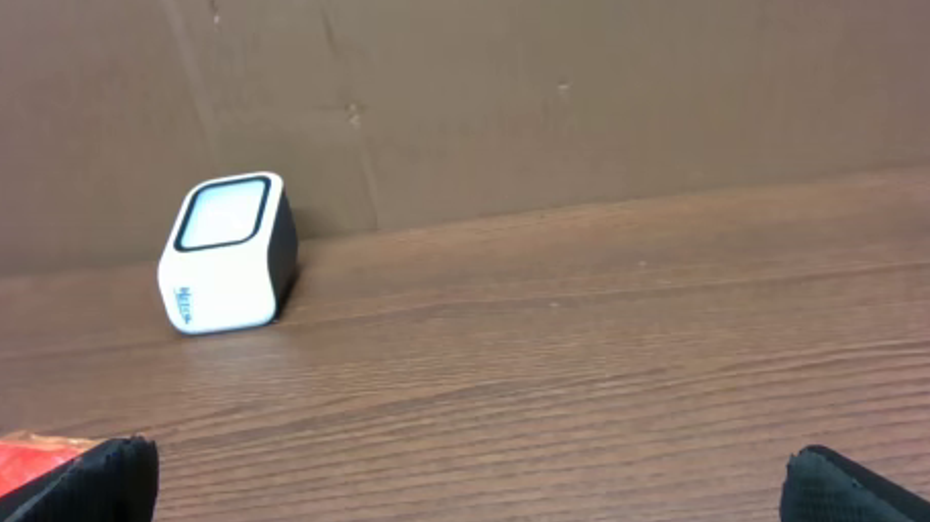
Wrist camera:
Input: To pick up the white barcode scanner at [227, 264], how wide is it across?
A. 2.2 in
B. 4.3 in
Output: B.
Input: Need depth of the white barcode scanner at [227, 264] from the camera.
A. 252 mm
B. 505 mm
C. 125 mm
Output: B.
